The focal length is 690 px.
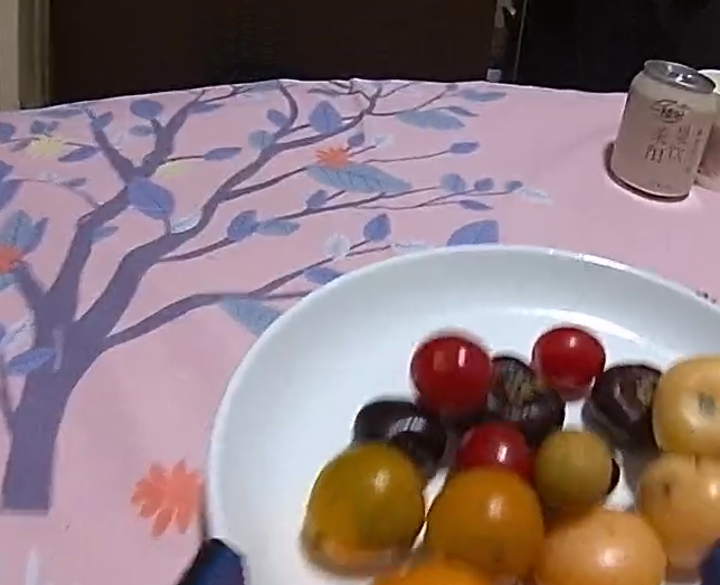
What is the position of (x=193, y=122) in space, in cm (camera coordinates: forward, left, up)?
(50.4, 12.8, 13.0)

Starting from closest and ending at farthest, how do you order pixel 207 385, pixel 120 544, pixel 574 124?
pixel 120 544 → pixel 207 385 → pixel 574 124

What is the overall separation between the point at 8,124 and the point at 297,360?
40.1cm

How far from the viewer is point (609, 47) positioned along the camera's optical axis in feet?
3.95

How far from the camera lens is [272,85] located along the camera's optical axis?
1.851 feet

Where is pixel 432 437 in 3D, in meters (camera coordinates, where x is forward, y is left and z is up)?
(0.235, -0.025, -0.050)

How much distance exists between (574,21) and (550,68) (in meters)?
0.10

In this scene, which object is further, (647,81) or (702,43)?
(702,43)

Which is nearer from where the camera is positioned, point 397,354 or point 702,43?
point 397,354

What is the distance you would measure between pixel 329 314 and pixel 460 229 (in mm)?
145

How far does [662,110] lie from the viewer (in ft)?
1.40

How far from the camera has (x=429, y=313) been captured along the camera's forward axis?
1.022 feet

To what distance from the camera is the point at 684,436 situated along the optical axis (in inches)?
8.62

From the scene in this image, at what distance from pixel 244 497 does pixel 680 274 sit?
0.30 metres

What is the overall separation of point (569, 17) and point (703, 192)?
32.36 inches

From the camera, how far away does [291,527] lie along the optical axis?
0.732 ft

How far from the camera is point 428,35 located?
4.094ft

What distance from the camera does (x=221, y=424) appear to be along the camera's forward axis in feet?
0.75

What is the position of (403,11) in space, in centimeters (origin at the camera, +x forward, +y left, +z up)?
(121.9, -6.5, 52.9)

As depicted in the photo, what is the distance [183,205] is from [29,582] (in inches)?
10.14

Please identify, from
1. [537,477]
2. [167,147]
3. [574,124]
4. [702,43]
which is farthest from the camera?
[702,43]

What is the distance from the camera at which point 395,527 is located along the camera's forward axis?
19.9cm

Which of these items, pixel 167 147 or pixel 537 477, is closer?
pixel 537 477
